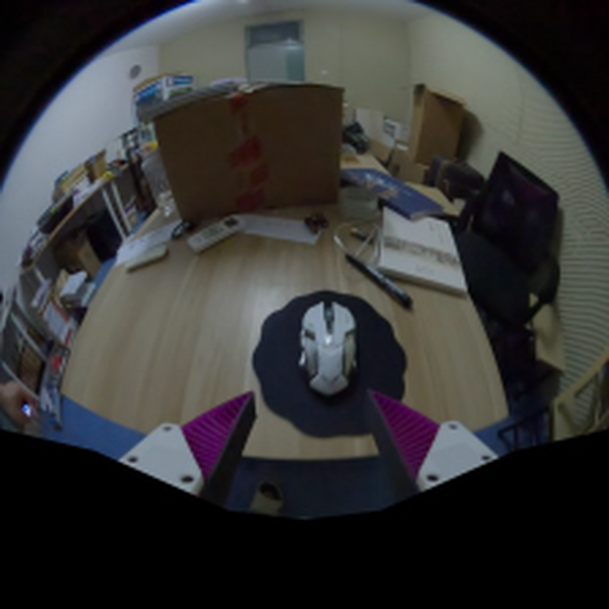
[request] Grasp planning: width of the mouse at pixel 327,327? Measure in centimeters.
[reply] It's about 6.1 centimeters across.
